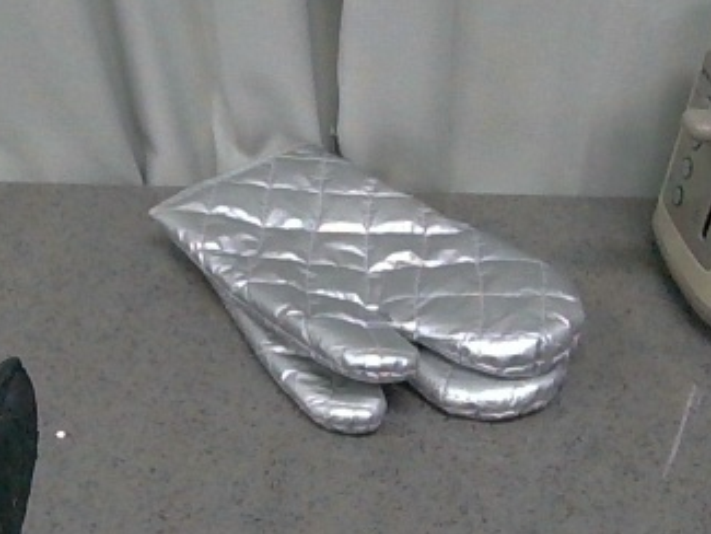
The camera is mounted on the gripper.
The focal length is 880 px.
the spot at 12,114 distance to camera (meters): 0.642
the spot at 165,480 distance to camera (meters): 0.447
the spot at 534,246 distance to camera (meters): 0.644
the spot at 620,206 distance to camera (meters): 0.692
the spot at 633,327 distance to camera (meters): 0.572
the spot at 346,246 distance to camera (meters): 0.576
